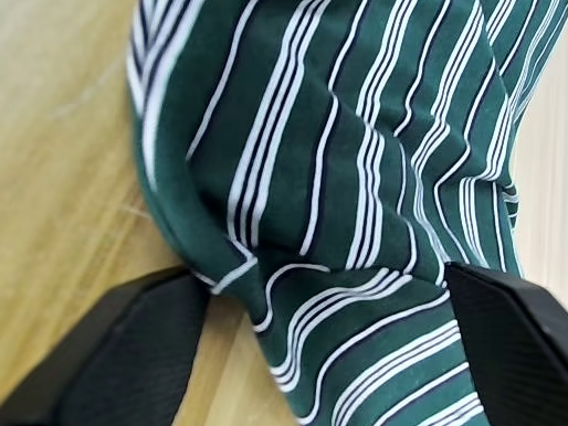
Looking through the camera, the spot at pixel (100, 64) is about 3.3 in away.
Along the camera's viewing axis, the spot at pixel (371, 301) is 4.6 in out.
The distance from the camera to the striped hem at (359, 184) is 4.5 in.
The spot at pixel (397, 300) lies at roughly 4.8 in from the camera.
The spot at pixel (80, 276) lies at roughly 2.9 in from the camera.
